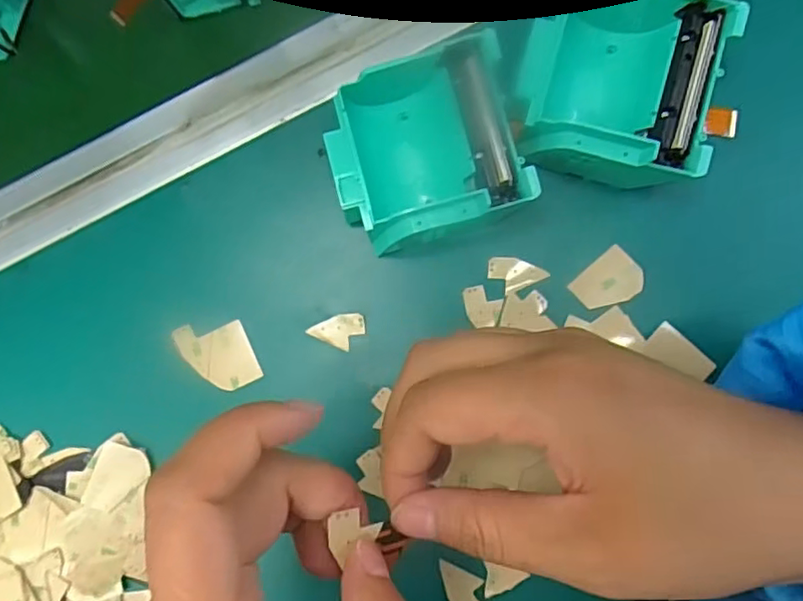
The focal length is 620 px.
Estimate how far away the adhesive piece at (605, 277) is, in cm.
27.7
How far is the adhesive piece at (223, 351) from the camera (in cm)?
28.8
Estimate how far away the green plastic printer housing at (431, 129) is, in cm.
27.2
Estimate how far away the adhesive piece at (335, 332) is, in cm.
28.5
